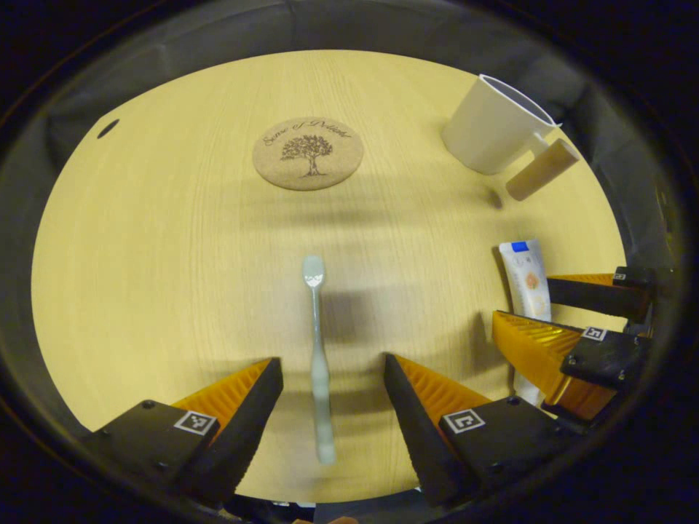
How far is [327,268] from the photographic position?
0.520 ft

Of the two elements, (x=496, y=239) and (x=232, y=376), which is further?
(x=496, y=239)

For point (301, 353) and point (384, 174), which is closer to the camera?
point (301, 353)

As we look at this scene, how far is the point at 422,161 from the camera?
19.3cm

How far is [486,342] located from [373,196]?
0.545 feet

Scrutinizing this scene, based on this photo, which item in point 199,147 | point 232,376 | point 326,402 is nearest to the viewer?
point 232,376

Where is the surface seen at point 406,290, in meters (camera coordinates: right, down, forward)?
(0.041, 0.023, 0.162)

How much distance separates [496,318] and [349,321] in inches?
4.38

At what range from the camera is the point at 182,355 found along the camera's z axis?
5.06 inches

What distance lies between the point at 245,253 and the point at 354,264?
0.257 ft

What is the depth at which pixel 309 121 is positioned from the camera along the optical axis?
186 mm

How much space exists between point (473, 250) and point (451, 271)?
0.107ft

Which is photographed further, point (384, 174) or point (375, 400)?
point (384, 174)

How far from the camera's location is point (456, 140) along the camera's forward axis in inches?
7.35

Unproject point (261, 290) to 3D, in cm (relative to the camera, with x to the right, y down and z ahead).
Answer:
(-6.0, 2.2, 14.9)

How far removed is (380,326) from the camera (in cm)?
15.4

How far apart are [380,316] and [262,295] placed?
0.083 metres

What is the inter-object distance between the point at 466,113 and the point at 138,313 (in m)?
0.350

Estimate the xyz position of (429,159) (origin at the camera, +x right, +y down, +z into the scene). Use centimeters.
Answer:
(7.8, -11.1, 19.5)

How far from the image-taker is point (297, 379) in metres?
0.138

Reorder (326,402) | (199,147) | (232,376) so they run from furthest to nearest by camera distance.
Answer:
(199,147), (326,402), (232,376)

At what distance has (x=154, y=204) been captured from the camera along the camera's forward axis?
0.153 metres

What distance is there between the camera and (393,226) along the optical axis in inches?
6.79
